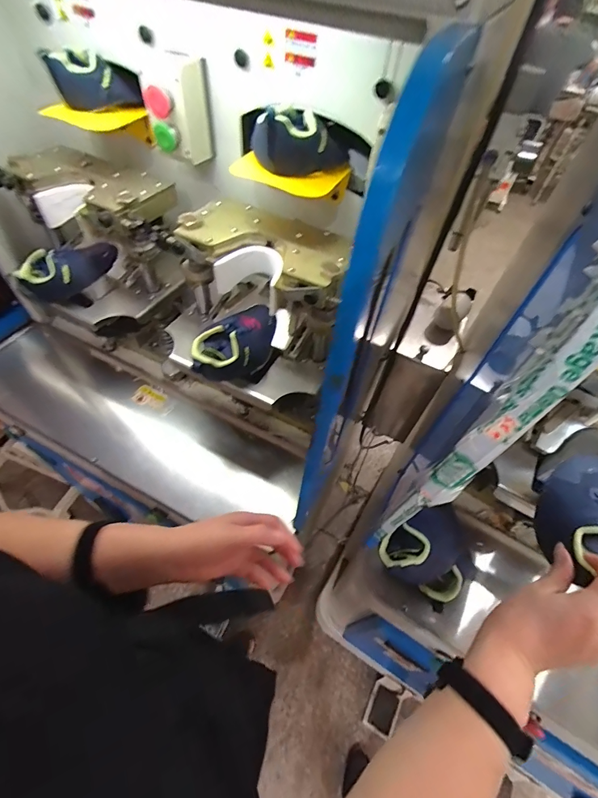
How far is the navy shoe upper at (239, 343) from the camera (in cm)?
60.1
